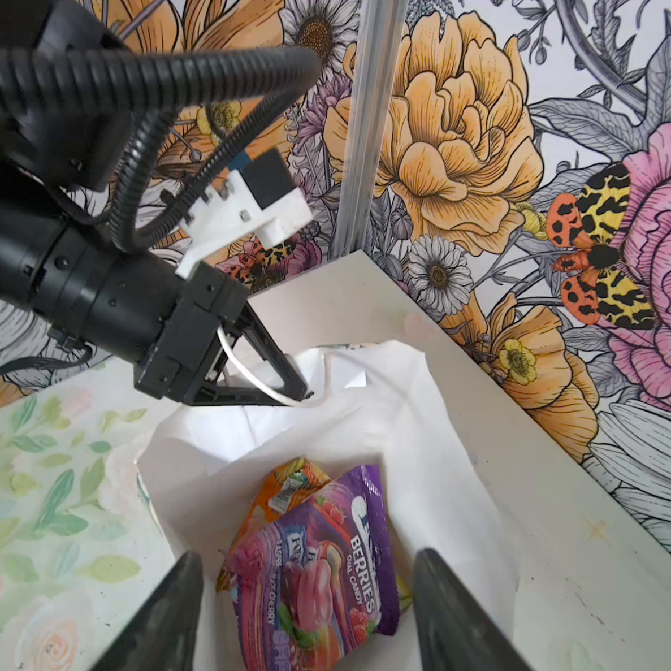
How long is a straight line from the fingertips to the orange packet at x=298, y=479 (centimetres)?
22.9
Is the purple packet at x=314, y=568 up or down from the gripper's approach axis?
down
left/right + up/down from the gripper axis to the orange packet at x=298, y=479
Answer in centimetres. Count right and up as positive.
[-0.5, -14.3]
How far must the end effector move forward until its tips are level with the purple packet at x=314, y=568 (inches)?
5.0
